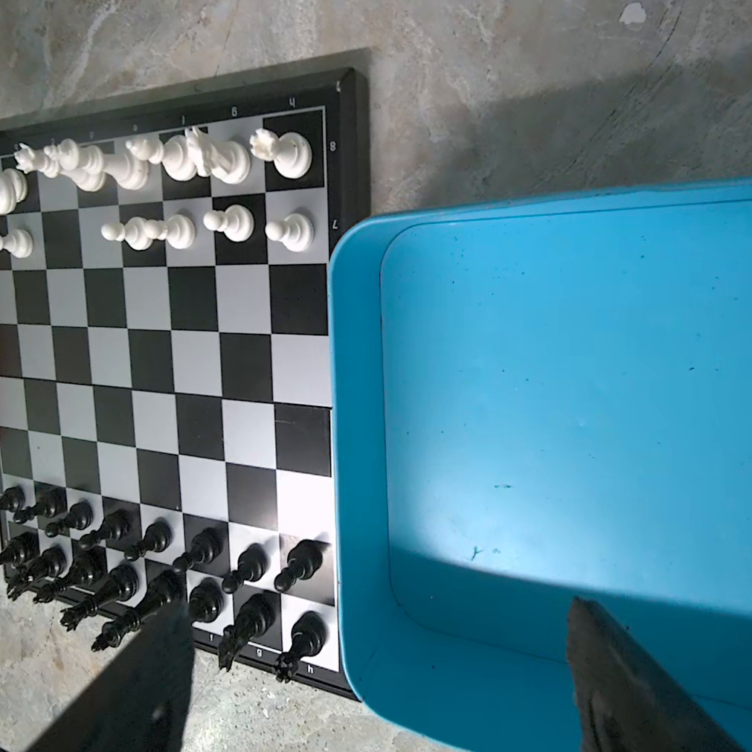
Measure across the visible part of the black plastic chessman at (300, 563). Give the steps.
Real size ≈ 2.9 cm
Edges: (275, 589), (320, 544)
Size in the image = √((320 - 275)² + (589 - 544)²) = 64 px
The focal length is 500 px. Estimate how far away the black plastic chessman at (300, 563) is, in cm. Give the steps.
Depth = focal length · real size / size in the image = 500 · 2.9 / 64 = 22.7 cm
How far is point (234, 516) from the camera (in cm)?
26.9
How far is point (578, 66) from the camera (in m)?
0.198
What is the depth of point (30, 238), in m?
0.302
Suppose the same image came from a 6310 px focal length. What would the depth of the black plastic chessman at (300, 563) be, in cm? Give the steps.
Depth = focal length · real size / size in the image = 6310 · 2.9 / 64 = 285.9 cm
